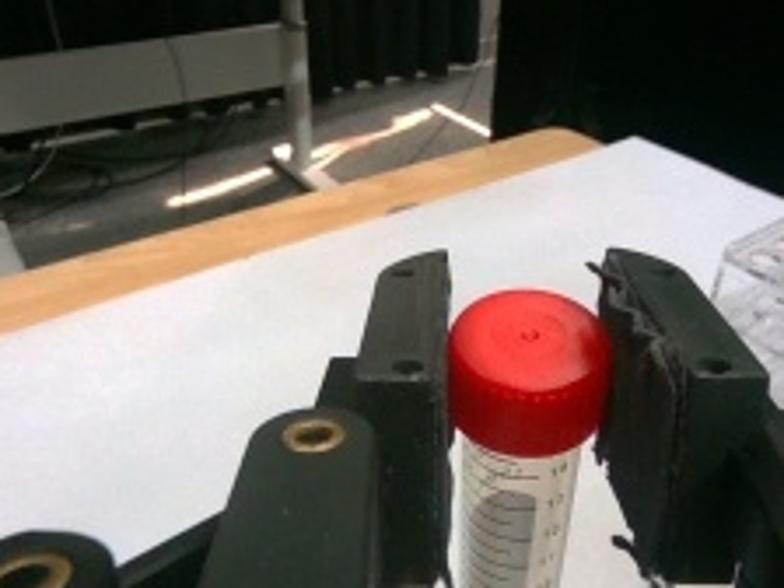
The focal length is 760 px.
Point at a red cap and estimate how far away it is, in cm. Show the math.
Pixel: (530, 344)
Opposite edges: (528, 292), (528, 456)
Size in the image = 456 - 292 = 164 px
Real size: about 2.0 cm
Depth = focal length * real size / size in the image = 760 * 2.0 / 164 = 9.3 cm
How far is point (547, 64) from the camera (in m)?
1.602
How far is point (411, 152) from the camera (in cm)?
217.3
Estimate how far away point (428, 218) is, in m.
0.568
